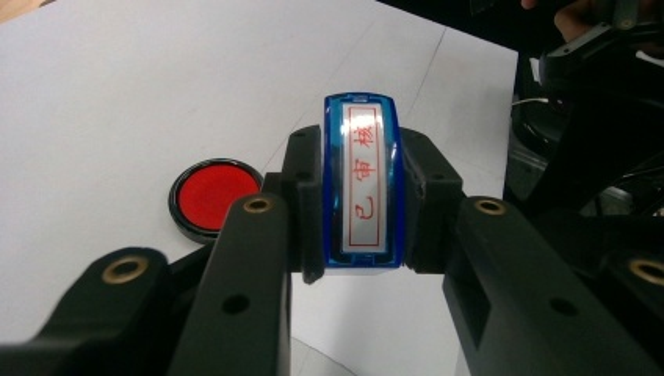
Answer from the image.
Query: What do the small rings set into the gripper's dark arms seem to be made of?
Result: They seem to be made of brass-coloured metal.
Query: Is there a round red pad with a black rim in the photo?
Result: Yes, there is a round red pad with a black rim.
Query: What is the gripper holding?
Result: It is holding a blue stamp with a label bearing red Chinese characters.
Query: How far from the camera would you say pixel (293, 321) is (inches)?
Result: 8.4
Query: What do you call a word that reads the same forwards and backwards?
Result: A palindrome
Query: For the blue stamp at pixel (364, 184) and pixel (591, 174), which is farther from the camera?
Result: pixel (591, 174)
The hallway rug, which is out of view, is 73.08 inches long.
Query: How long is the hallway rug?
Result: 73.08 inches
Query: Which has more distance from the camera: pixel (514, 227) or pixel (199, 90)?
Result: pixel (199, 90)
